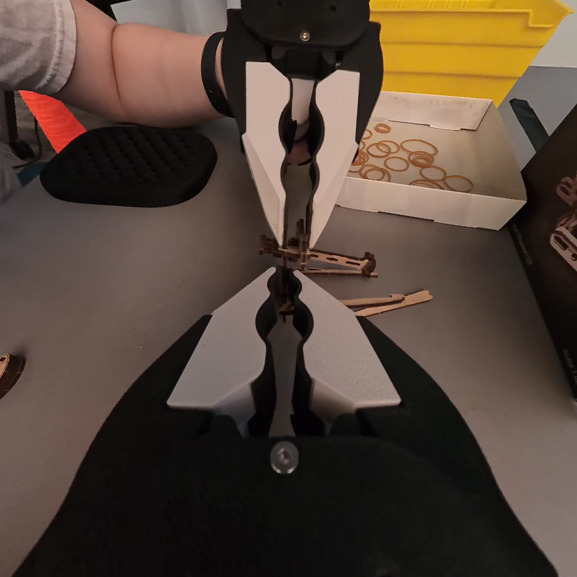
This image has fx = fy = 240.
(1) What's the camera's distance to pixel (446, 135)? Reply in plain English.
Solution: Seen from the camera, pixel (446, 135) lies at a depth of 31.0 cm.
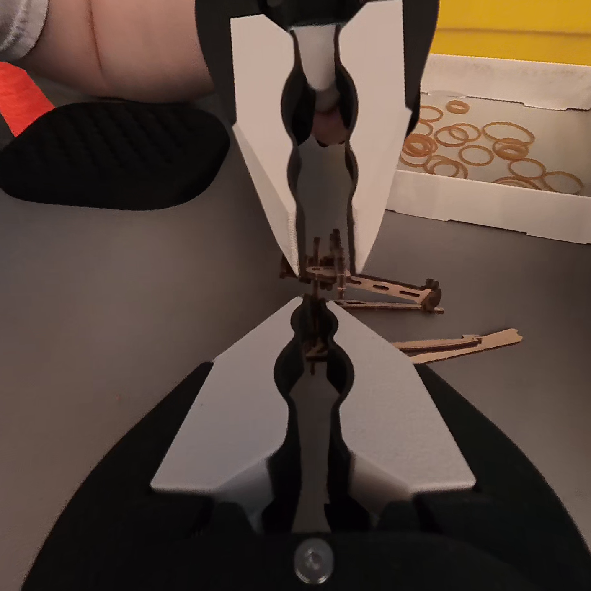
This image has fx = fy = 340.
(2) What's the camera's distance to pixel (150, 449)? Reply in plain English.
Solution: Seen from the camera, pixel (150, 449) lies at a depth of 7.1 cm.
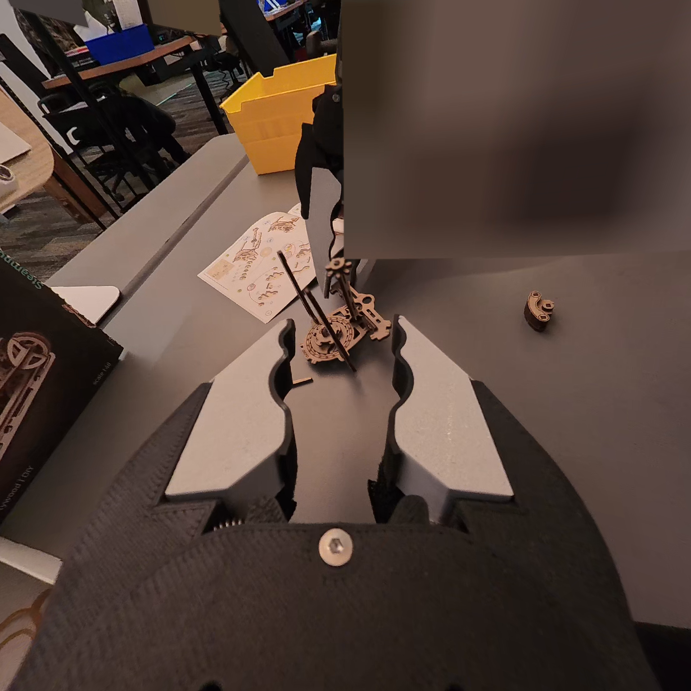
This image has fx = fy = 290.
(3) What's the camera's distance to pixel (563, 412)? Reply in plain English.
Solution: Seen from the camera, pixel (563, 412) lies at a depth of 18.1 cm.
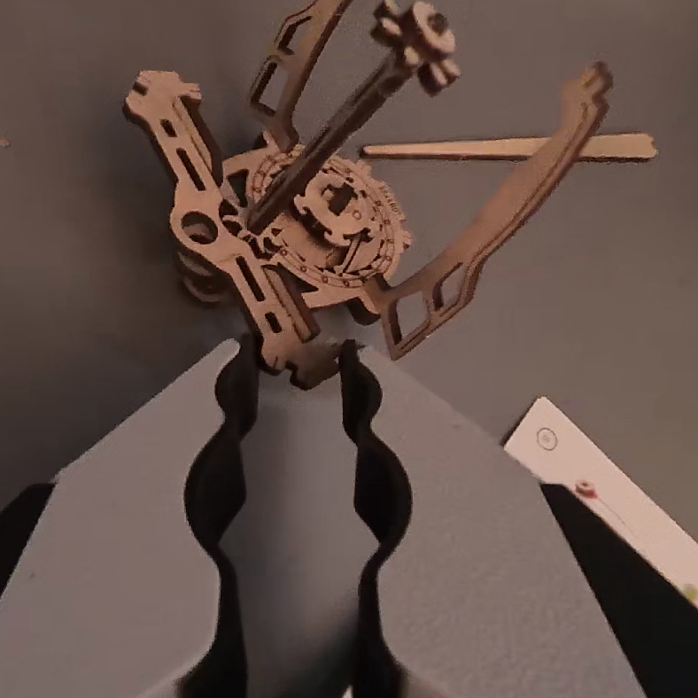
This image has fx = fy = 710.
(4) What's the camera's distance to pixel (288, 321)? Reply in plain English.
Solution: Seen from the camera, pixel (288, 321) lies at a depth of 14.9 cm.
